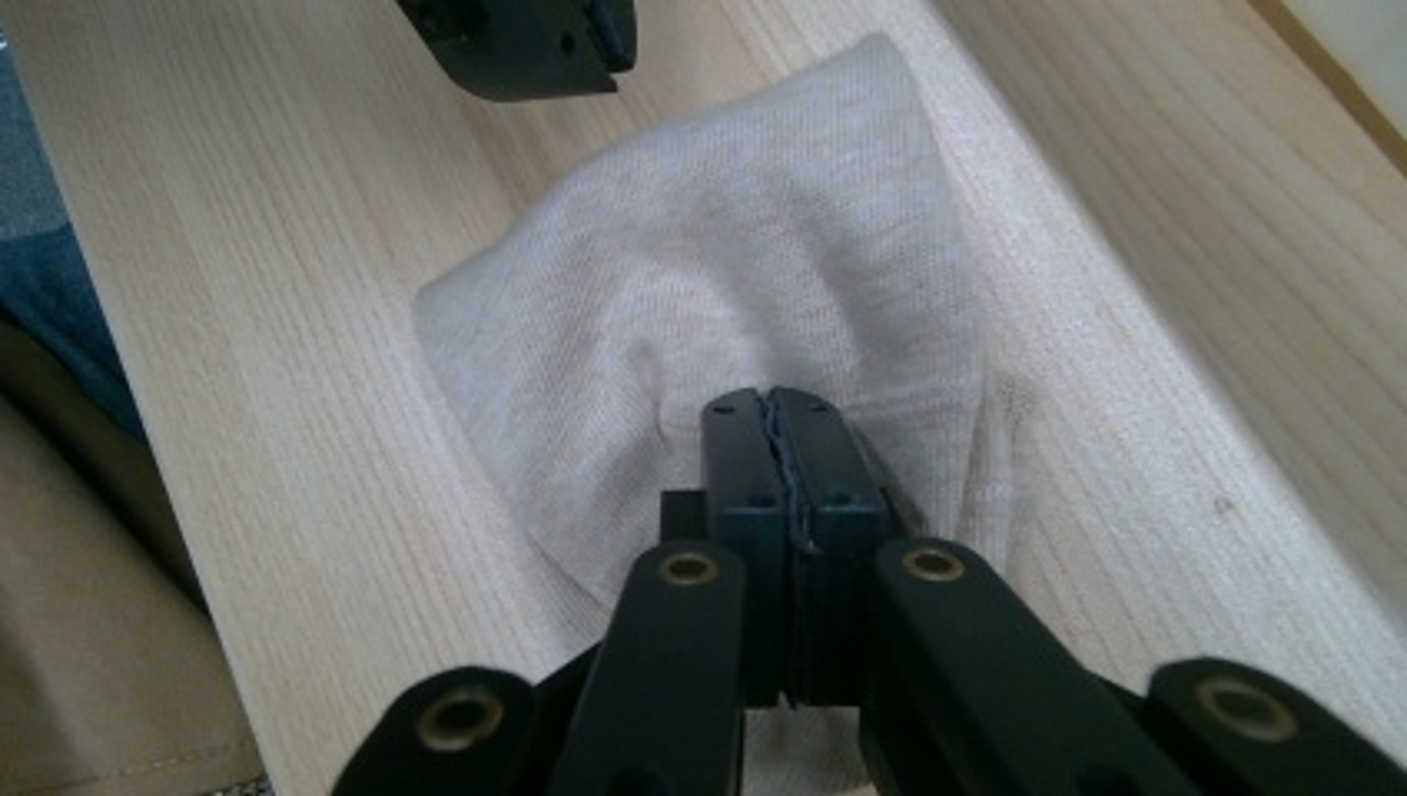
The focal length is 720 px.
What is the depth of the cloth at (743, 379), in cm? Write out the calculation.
Real size ≈ 7.2 cm
Endpoints: (497, 478), (971, 288)
Size in pixels = √((971 − 497)² + (478 − 288)²) = 511 px
Distance = focal length × real size ÷ size in pixels = 720 × 7.2 ÷ 511 = 10.1 cm
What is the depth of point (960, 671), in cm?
5.1
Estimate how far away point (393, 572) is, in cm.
12.6
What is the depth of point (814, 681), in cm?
6.8
